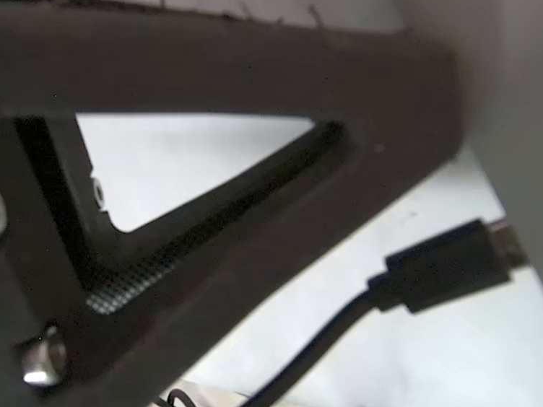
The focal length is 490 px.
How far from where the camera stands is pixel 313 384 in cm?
15.3

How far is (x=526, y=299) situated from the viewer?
110 mm

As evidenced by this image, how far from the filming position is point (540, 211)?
0.343ft

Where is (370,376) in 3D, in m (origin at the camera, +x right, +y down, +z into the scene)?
(0.025, 0.044, 0.139)

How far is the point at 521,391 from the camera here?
117 mm

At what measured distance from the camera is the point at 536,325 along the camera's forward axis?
0.363 feet

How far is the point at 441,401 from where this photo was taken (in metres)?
0.129

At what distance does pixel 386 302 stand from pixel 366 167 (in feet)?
0.100

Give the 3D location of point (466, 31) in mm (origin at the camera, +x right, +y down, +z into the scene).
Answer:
(33, -28, 98)

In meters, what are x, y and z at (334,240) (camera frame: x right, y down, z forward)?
(0.009, 0.005, 0.077)

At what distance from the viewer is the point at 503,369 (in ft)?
0.386

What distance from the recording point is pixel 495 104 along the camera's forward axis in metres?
0.101

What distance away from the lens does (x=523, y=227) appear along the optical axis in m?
0.106
